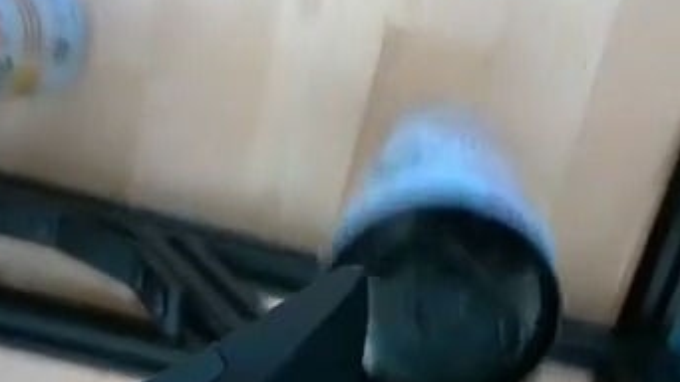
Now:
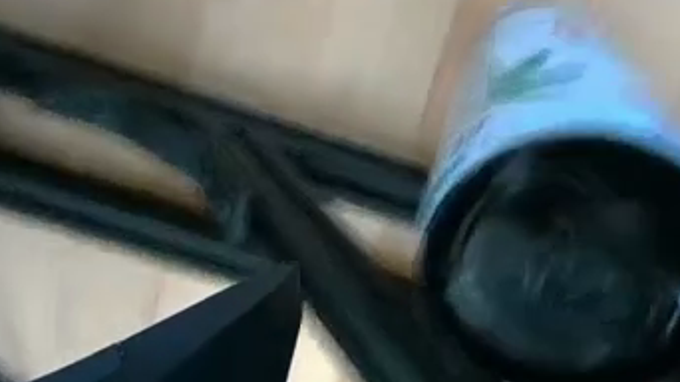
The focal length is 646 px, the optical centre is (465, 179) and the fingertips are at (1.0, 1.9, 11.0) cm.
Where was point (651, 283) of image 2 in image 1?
[501, 311]
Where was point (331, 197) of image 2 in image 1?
[255, 291]
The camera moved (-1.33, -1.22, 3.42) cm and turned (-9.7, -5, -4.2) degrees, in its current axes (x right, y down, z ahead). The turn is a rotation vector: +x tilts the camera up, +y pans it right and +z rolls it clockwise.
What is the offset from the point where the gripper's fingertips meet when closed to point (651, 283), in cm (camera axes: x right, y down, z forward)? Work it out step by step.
Same point in image 1: (501, 311)
Lens distortion: small
With the camera's turn undone = (501, 311) rotated by (9.7, 5, 4.2) degrees = (551, 205)
Shift in x = 551 − 651 = -100 px
Pixels from centre = 551 − 465 = 86 px
Depth = (focal length × move right − pixels from centre × move ahead) ÷ shift = (646 × (-1.33) − 86 × 3.42) ÷ (-100) = (-859.18 − 294.12) ÷ (-100) = -1153.3 ÷ (-100) = 11.5 cm
Right of the camera = (x − centre x) × depth ÷ focal length = (651 − 465) × 11.5 ÷ 646 = 3.3 cm
Down from the camera = (y − centre y) × depth ÷ focal length = (283 − 179) × 11.5 ÷ 646 = 1.9 cm
From the fingertips = (right, down, depth) − fingertips = (3.3, 1.9, 11.5) − (1.0, 1.9, 11.0) = (2.3, 0.0, 0.5) cm
If I closed now, would that point be between the fingertips? maybe
